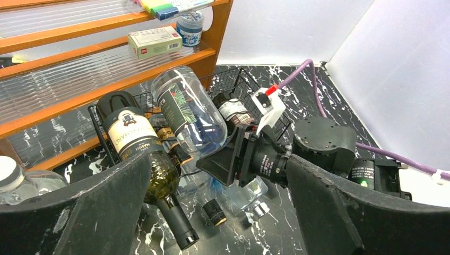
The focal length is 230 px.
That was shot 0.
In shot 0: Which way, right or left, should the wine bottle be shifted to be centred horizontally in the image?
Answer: right
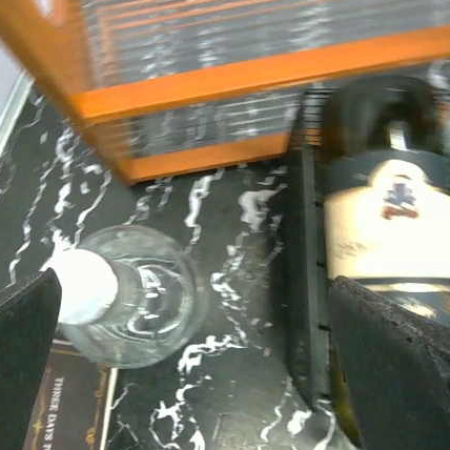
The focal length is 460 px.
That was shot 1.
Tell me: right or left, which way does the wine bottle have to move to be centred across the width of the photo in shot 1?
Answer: left
